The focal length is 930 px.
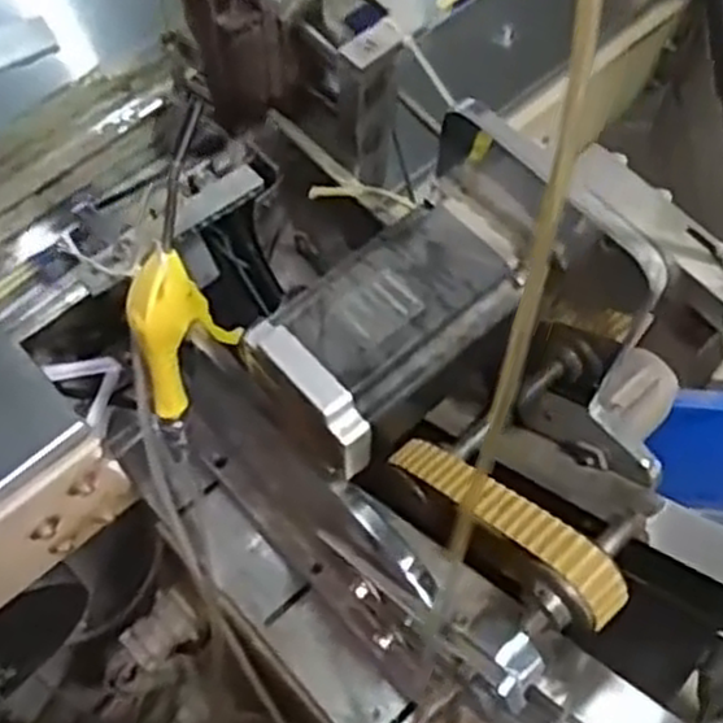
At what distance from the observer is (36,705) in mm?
1345

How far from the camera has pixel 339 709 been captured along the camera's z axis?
2.356 feet

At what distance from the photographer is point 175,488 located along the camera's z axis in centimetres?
78.5

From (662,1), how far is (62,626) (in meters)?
0.99

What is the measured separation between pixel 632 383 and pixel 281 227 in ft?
1.01

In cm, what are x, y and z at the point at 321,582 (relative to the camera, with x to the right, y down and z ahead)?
(-3.2, 17.7, 74.2)

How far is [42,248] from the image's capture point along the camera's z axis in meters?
0.77

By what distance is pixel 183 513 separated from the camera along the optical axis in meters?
0.79

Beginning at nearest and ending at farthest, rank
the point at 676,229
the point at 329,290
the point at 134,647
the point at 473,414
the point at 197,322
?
the point at 676,229 → the point at 329,290 → the point at 197,322 → the point at 473,414 → the point at 134,647

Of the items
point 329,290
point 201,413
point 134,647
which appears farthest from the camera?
point 134,647

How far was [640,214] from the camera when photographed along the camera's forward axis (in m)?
0.45

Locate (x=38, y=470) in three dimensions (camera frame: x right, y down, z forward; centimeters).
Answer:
(-23.4, 7.9, 68.0)

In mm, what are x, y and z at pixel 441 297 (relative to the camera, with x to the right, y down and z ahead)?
(44, -34, 501)

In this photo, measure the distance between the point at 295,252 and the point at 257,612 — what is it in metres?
0.30

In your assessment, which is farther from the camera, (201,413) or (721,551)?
(201,413)

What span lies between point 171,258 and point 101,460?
0.23 meters

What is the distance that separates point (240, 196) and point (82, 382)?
28.6 cm

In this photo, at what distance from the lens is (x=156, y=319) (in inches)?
22.49

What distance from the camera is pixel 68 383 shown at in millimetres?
831

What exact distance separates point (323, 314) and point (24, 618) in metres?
0.80

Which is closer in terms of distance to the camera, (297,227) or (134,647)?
(297,227)

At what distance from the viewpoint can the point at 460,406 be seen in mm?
681

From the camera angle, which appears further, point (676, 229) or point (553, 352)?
point (553, 352)
